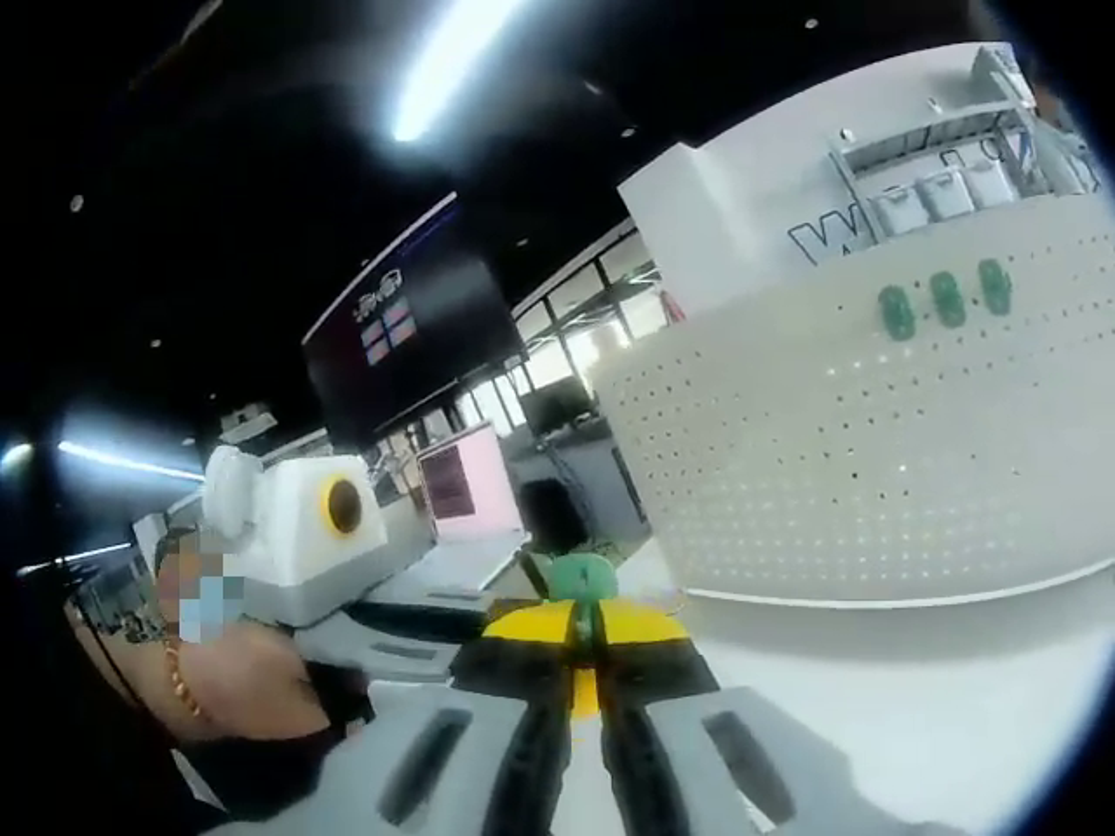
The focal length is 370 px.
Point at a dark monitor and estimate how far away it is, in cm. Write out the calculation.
Position in the image: (554, 404)
Opposite edges: (548, 385), (566, 425)
Size in pixels = sqrt((566 - 548)^2 + (425 - 385)^2) = 44 px
True size ≈ 37.9 cm
Distance from the camera = focal length * true size / size in pixels = 370 * 37.9 / 44 = 318.7 cm
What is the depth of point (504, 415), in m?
6.042
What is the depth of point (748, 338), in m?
0.314
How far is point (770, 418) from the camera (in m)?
0.327
